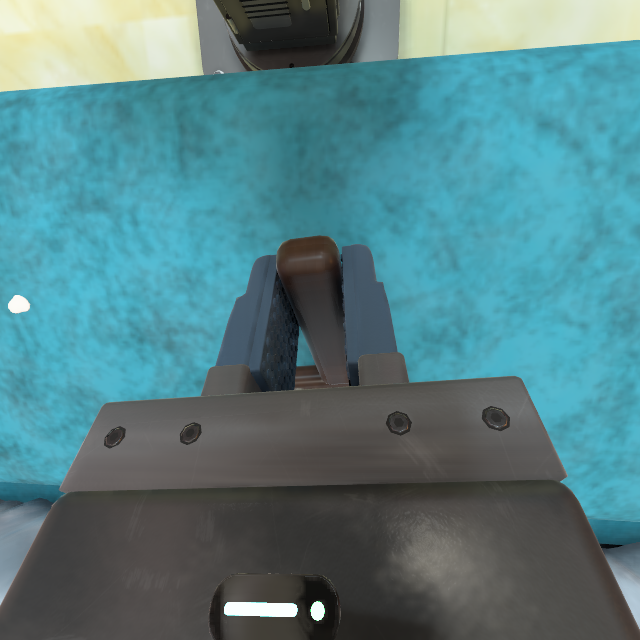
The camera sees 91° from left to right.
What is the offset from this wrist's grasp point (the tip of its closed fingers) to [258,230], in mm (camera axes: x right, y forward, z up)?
(-48, 119, 57)

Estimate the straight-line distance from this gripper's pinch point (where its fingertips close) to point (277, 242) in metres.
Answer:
0.13

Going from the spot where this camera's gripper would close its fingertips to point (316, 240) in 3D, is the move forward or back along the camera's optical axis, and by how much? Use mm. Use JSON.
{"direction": "back", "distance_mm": 27}

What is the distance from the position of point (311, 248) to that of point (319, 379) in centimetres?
10.8

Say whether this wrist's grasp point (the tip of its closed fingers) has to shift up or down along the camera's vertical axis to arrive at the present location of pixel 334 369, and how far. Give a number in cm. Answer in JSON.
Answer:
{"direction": "down", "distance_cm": 4.0}

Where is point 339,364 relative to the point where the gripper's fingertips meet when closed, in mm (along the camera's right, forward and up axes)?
(11, 32, -37)

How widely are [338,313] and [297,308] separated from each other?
1.6 cm

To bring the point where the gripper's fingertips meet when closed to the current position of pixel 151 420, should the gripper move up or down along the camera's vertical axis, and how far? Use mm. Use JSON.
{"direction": "down", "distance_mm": 36}

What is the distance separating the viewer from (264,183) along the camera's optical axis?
0.792 ft

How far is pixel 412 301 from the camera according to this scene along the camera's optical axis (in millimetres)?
252

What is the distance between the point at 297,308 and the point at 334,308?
14 mm

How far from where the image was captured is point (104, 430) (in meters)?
0.07

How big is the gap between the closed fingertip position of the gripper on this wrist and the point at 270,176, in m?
0.15

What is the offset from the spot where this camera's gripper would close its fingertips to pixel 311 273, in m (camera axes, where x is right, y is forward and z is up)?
(-0.002, -0.028, 0.001)

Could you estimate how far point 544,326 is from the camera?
24.7cm

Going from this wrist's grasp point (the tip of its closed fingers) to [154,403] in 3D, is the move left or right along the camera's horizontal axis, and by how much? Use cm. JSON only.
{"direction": "left", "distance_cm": 3.8}

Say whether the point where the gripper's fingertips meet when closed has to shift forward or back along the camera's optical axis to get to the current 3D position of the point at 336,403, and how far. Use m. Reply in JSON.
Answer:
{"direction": "back", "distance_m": 0.065}

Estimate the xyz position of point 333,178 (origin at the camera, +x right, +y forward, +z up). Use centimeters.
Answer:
(1.0, 23.5, 10.6)

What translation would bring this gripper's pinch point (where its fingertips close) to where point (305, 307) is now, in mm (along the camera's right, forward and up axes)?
(-5, -12, -9)

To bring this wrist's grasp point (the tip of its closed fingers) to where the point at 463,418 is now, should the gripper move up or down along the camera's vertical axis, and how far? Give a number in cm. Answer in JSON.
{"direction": "down", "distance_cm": 3.3}
